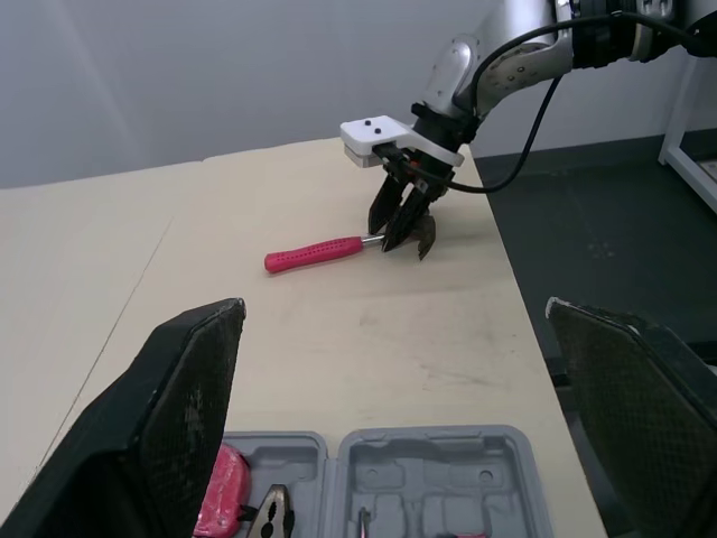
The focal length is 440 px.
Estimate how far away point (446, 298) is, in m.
0.394
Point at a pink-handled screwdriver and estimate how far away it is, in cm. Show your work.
Pixel: (334, 249)
Endpoints: (264, 265), (382, 239)
Span in pixels = √((382 − 264)² + (265 − 239)²) = 121 px
Actual span ≈ 12.4 cm
Depth = focal length × actual span / span in pixels = 440 × 12.4 / 121 = 45.1 cm
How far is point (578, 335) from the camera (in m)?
0.090
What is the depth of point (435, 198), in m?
0.414
